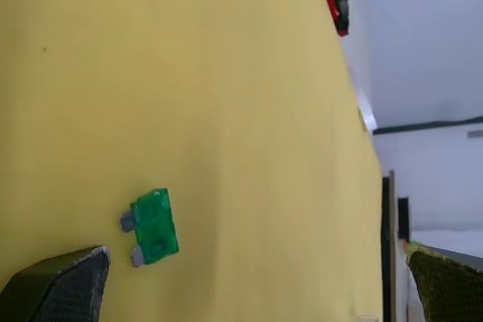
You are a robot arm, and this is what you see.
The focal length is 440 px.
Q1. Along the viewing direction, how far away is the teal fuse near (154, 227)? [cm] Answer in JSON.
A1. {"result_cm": 11.8}

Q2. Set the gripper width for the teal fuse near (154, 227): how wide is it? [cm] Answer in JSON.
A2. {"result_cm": 1.4}

